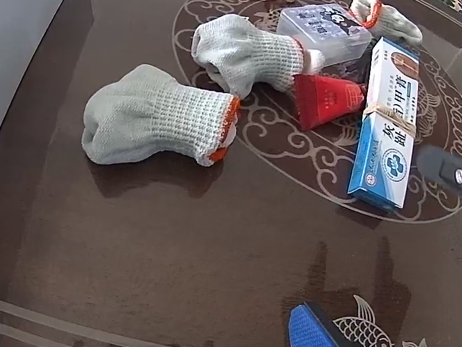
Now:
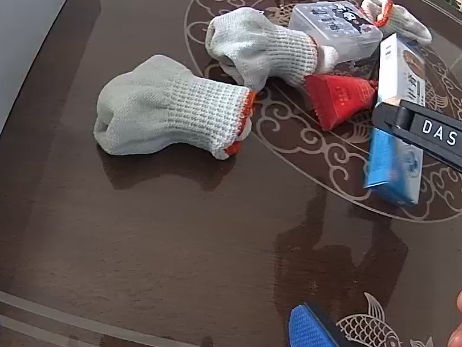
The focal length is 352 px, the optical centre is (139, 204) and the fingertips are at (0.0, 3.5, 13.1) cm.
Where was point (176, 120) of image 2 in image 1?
[160, 128]
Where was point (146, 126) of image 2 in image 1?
[130, 135]
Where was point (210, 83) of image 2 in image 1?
[194, 91]
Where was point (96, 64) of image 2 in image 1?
[86, 75]
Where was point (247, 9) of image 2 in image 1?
[233, 16]
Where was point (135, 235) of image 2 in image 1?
[124, 242]
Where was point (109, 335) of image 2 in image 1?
[104, 342]
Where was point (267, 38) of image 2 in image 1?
[252, 44]
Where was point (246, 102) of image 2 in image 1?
[229, 108]
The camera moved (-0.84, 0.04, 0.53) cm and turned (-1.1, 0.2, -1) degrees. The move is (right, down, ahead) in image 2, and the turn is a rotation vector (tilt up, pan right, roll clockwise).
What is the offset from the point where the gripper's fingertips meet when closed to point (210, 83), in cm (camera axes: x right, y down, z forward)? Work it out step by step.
Same point in image 1: (194, 91)
Lens distortion: too large to triangulate
Depth by eye ≈ 21.6 cm
Right of the camera ≈ 4.6 cm
Down from the camera ≈ -7.8 cm
From the fingertips = (right, down, depth) − fingertips = (4.6, -7.8, 21.6) − (0.0, 3.5, 13.1) = (4.6, -11.3, 8.5) cm
If I closed now, would that point be between the fingertips? no
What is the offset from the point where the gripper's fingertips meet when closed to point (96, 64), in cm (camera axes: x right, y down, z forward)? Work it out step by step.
Same point in image 1: (86, 75)
Lens distortion: small
With the camera's turn undone = (86, 75) rotated by (1.1, -0.2, 1) degrees = (87, 66)
Disparity in x = 87 − 96 = -9 px, too small to triangulate
Depth by eye ≈ 27.0 cm
Right of the camera ≈ -3.5 cm
Down from the camera ≈ -11.3 cm
From the fingertips = (right, down, depth) − fingertips = (-3.5, -11.3, 27.0) − (0.0, 3.5, 13.1) = (-3.5, -14.8, 13.9) cm
If I closed now, would that point be between the fingertips? no
